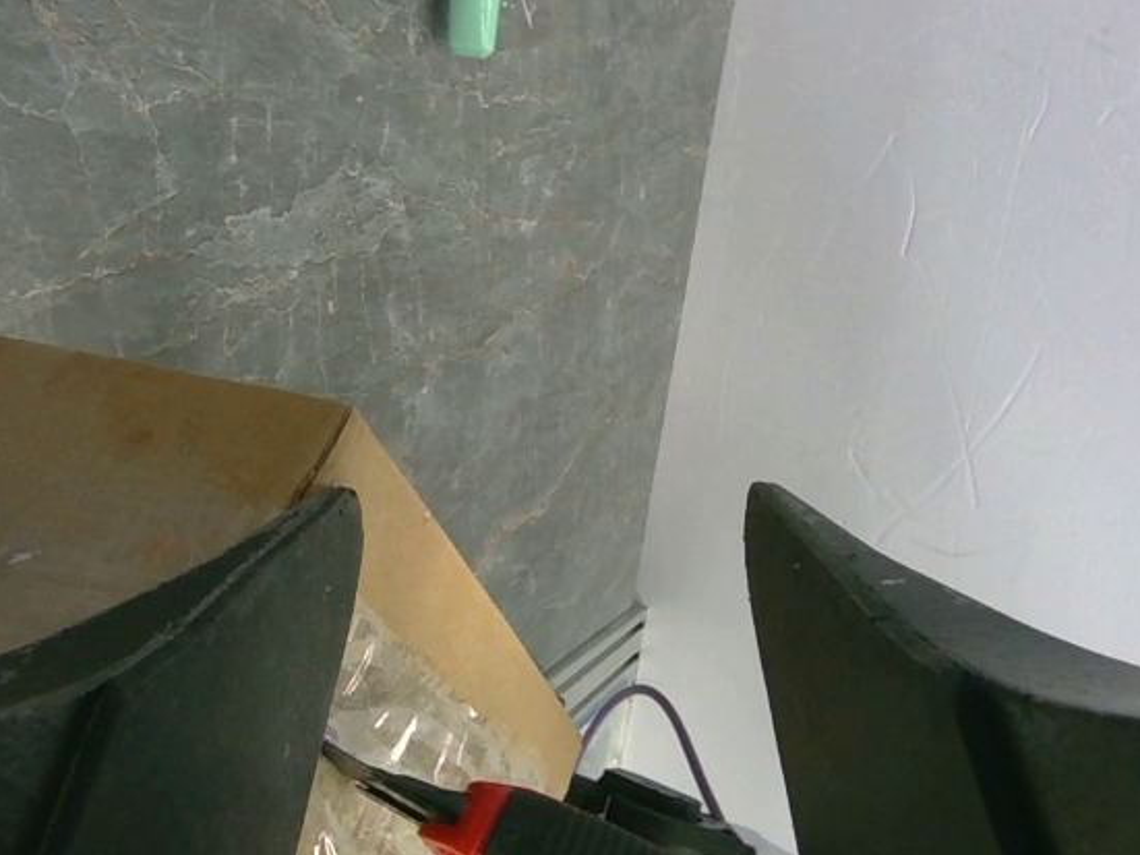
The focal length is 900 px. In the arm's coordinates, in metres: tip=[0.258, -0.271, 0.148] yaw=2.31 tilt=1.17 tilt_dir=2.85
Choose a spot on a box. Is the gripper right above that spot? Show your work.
Box: pixel (36, 475)
Where the gripper would land: (391, 473)
Error right in the picture ~ -0.030 m
Error up in the picture ~ 0.001 m
Picture right, in the arm's axes = (cos(yaw), sin(yaw)) = (cos(2.31), sin(2.31)) = (-0.674, 0.739)
Picture up, in the arm's axes = (-sin(yaw), cos(yaw)) = (-0.739, -0.674)
Move = error right * picture right + error up * picture up = -0.030 * (-0.674, 0.739) + 0.001 * (-0.739, -0.674) = (0.019, -0.023) m
Goal = tip + move = (0.258, -0.271) + (0.019, -0.023) = (0.277, -0.294) m
Distance to move = sqrt(0.019**2 + (-0.023)**2) = 0.030 m
Lined up (within 0.02 m)? 0.030 >= 0.02, so no
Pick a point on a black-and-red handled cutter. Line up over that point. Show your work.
Black-and-red handled cutter: pixel (516, 839)
Where the gripper would land: (391, 473)
Error right in the picture ~ -0.018 m, ignoring height (the point only appears right of the landing spot because of the viewpoint)
Error up in the picture ~ -0.054 m
Picture right, in the arm's axes = (cos(yaw), sin(yaw)) = (cos(2.31), sin(2.31)) = (-0.674, 0.739)
Picture up, in the arm's axes = (-sin(yaw), cos(yaw)) = (-0.739, -0.674)
Move = error right * picture right + error up * picture up = -0.018 * (-0.674, 0.739) + (-0.054) * (-0.739, -0.674) = (0.052, 0.023) m
Goal = tip + move = (0.258, -0.271) + (0.052, 0.023) = (0.310, -0.248) m
Distance to move = sqrt(0.052**2 + 0.023**2) = 0.057 m
Lined up before the move (within 0.02 m)? 0.057 >= 0.02, so no
